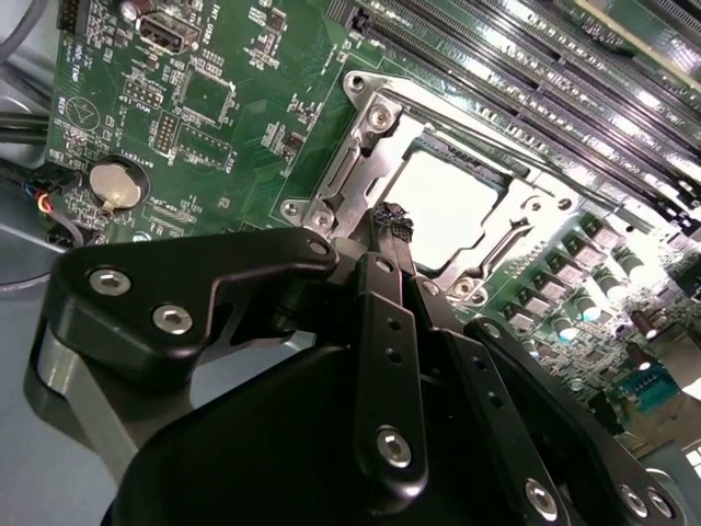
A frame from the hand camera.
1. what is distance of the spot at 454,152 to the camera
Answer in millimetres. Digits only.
160
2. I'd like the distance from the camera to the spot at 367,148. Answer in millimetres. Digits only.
159
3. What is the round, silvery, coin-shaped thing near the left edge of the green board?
It looks like a coin cell battery in its holder.
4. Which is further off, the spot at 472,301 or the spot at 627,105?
spot at 472,301
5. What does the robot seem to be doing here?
It seems to be working on the processor socket area of a computer motherboard.
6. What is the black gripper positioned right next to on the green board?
The metal-framed processor socket
